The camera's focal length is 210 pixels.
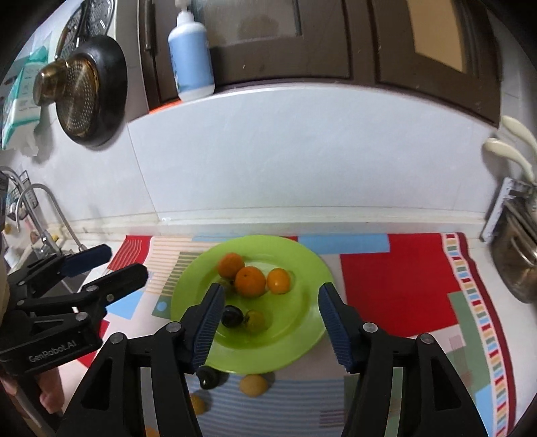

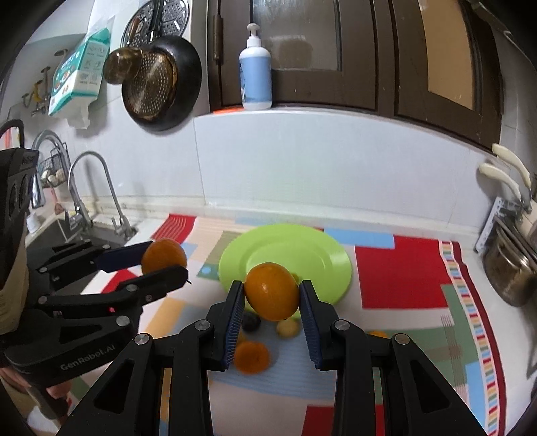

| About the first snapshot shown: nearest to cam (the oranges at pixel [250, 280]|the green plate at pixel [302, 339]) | green plate |
